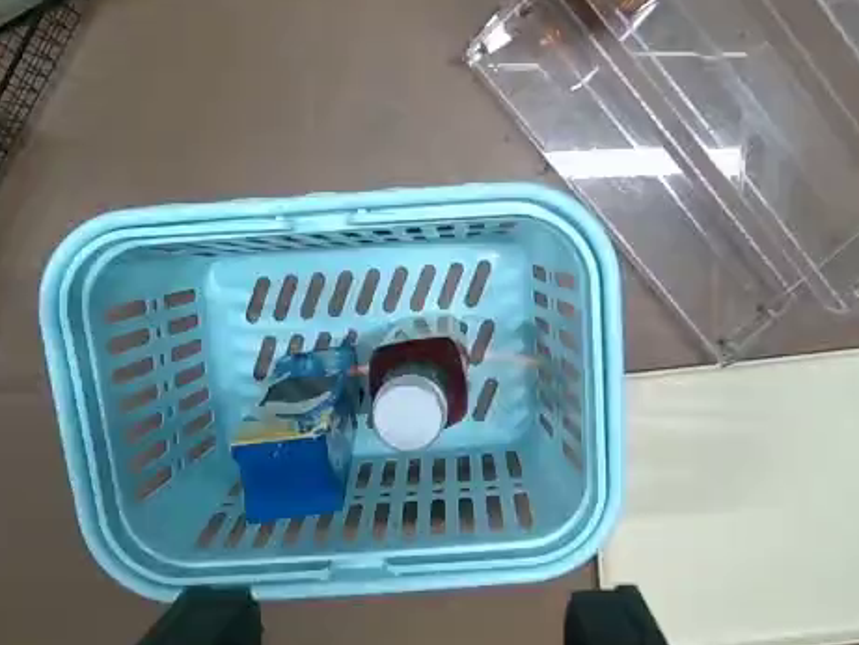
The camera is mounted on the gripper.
the light blue shopping basket at pixel (327, 222) - width: 32.0 centimeters.
range to the Oriental Leaf bottle at pixel (410, 397): 38.1 centimeters.
the cream tray at pixel (828, 481) or the light blue shopping basket at pixel (327, 222) nearer camera: The light blue shopping basket.
